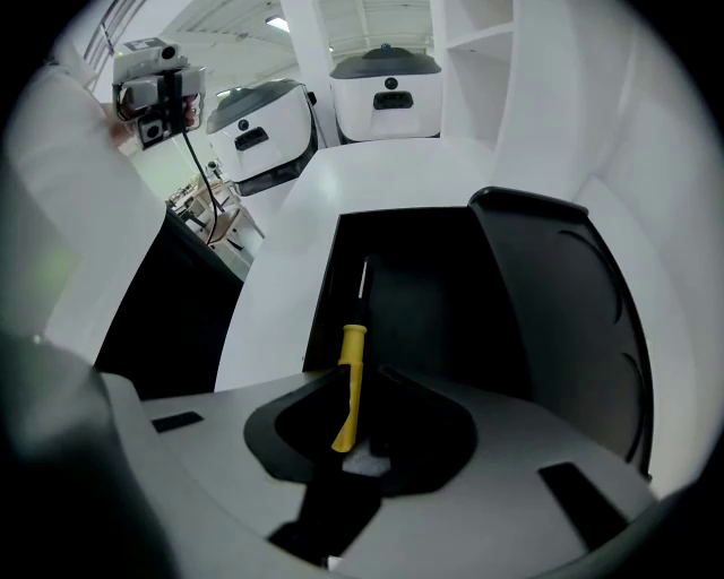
Q1. distance camera the point at 395,190
A1. 9.4 inches

Q2. distance camera the open black rectangular box at pixel 434,312
A2. 5.5 inches

Q3. distance camera the point at 270,372
A3. 5.3 inches

Q4. distance camera the point at 496,190
A4. 4.0 inches

